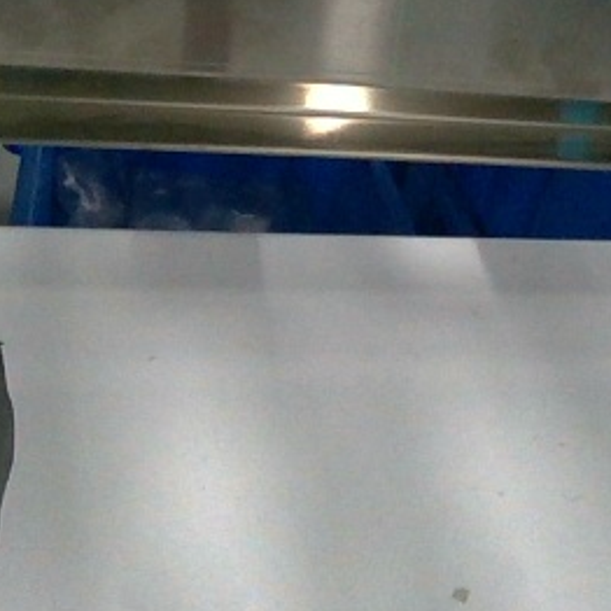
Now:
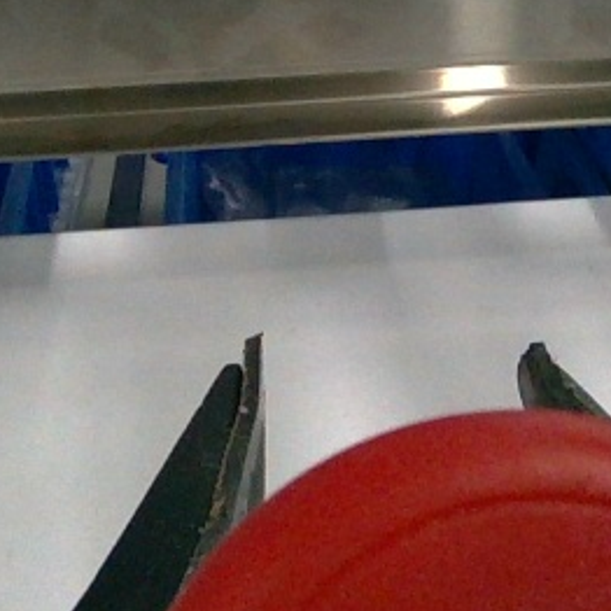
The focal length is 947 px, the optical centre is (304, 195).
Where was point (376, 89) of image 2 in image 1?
[273, 100]
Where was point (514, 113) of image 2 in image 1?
[416, 141]
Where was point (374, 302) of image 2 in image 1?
[244, 331]
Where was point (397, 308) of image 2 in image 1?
[268, 341]
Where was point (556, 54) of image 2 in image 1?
[468, 84]
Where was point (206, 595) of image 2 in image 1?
on the gripper
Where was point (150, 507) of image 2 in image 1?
on the gripper
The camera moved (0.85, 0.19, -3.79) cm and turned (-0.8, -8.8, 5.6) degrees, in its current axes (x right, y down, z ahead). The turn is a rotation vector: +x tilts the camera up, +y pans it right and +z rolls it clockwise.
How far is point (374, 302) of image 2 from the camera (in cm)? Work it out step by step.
In image 1: (244, 331)
Lens distortion: small
Corrected for the turn = (244, 331) rotated by (0.8, 8.8, -5.6) degrees = (402, 316)
Parallax in x = 402 - 374 = 28 px
Pixels from centre = 402 - 304 = 98 px
Depth = (focal length * move right - pixels from centre * move ahead) / parallax = (947 * 0.85 - 98 * (-3.79)) / 28 = (804.95 - (-371.42)) / 28 = 1176.37 / 28 = 42.0 cm
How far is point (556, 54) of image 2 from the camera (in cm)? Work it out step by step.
In image 1: (468, 84)
Lens distortion: small
Corrected for the turn = (468, 84) rotated by (0.8, 8.8, -5.6) degrees = (610, 43)
Parallax in x = 610 - 556 = 54 px
Pixels from centre = 610 - 304 = 306 px
Depth = (focal length * move right - pixels from centre * move ahead) / parallax = (947 * 0.85 - 306 * (-3.79)) / 54 = (804.95 - (-1159.74)) / 54 = 1964.69 / 54 = 36.4 cm
